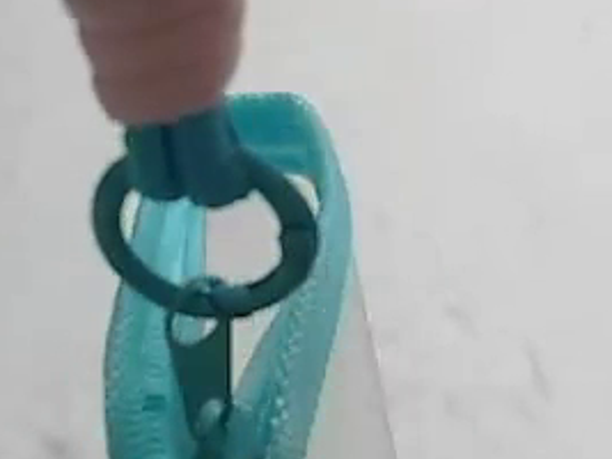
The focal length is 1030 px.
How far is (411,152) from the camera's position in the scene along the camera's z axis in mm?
460

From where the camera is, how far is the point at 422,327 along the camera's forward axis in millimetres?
401

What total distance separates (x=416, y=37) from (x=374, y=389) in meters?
0.204

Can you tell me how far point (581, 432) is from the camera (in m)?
0.374

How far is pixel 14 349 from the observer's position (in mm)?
386

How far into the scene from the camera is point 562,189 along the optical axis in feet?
1.475

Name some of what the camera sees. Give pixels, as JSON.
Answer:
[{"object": "blue ring", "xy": [205, 221]}]

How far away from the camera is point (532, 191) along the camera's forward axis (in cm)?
44.8

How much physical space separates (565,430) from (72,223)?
21.1cm

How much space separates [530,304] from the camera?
0.410 m

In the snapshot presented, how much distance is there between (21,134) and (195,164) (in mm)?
336

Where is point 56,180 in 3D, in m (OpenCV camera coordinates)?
(-0.105, -0.021, 0.439)

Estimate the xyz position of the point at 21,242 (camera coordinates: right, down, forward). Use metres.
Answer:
(-0.114, 0.005, 0.418)

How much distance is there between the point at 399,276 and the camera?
41.6 centimetres
